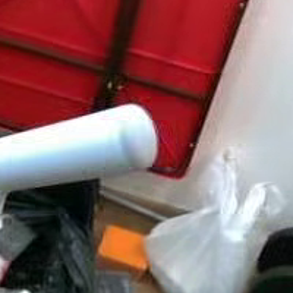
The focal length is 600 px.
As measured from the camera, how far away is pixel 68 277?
1.051 metres

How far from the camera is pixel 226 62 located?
1.344 meters

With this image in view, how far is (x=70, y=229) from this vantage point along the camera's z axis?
3.617 feet

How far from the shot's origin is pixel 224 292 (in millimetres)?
1331

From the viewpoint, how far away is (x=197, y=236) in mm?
1391

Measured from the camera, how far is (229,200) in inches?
54.35
